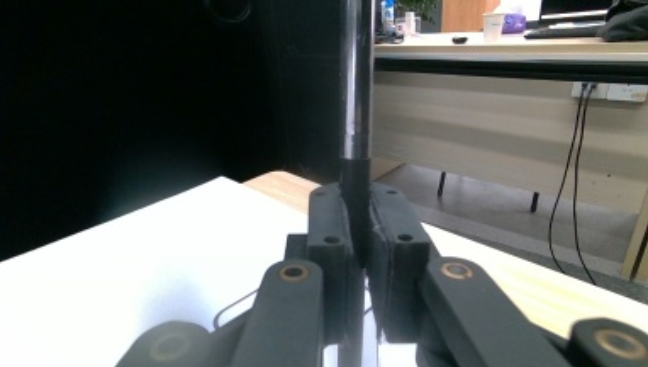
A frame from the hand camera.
1. Of the surface at 463,17 and the surface at 214,189, which one is farther from the camera? Tell me briefly.
That would be the surface at 463,17.
2. Looking at this photo, would you say the surface at 100,345 is nearer to the camera than the surface at 511,43?
Yes.
3. Is the surface at 428,182 nearer the camera than the surface at 229,5, or is it the reverse? Tell me briefly.
Closer: the surface at 229,5
4. From this vantage point, how far off is the surface at 550,208, in m? Tell me briefly.
The surface at 550,208 sits about 1.61 m away.
5. The surface at 550,208 to the surface at 229,5, how far, in m? Tell me briefly.
Straight line: 1.55 m.
